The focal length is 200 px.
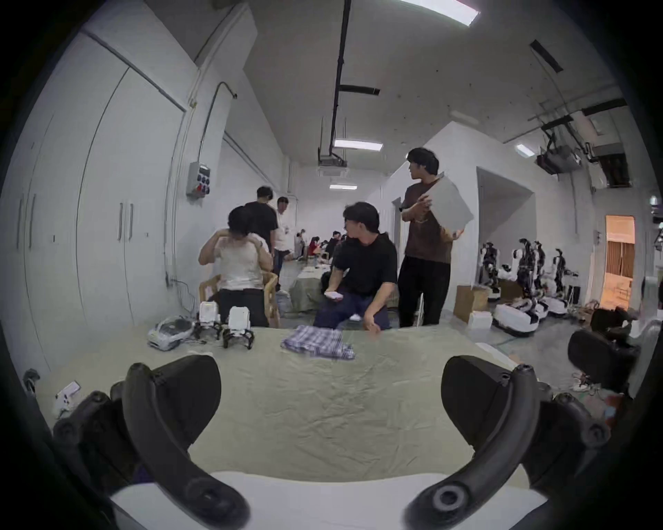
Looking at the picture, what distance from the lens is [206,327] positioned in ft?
2.899

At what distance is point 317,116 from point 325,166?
2.005 metres

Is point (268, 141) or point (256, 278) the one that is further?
point (268, 141)

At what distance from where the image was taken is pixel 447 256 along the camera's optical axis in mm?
1302

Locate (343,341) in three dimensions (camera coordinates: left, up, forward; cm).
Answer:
(-6.2, -39.2, 97.1)

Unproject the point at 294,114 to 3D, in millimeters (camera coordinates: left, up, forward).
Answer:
(1266, 5168, 5330)

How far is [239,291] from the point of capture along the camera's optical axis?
4.462ft

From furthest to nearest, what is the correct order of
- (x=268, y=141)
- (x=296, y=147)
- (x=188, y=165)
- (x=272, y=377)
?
(x=296, y=147) → (x=268, y=141) → (x=188, y=165) → (x=272, y=377)

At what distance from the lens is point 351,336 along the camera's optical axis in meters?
1.027

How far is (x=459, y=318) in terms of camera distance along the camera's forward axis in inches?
94.46

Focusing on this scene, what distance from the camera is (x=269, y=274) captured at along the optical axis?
1.495 m

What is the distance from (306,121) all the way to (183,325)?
742.5 cm

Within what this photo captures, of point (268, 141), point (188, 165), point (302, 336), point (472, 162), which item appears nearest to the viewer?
point (302, 336)

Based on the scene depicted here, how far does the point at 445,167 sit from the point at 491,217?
8.333 ft

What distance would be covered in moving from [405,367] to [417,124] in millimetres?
7692

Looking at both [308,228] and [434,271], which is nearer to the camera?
[434,271]

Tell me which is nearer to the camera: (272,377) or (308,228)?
(272,377)

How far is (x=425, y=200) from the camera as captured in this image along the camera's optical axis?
1.110m

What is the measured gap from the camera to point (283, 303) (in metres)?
3.011

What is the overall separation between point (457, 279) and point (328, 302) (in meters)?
2.221

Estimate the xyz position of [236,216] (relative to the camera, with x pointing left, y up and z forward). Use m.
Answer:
(0.654, 0.340, 1.219)

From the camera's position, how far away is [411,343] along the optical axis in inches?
36.04

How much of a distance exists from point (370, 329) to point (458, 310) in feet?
7.010
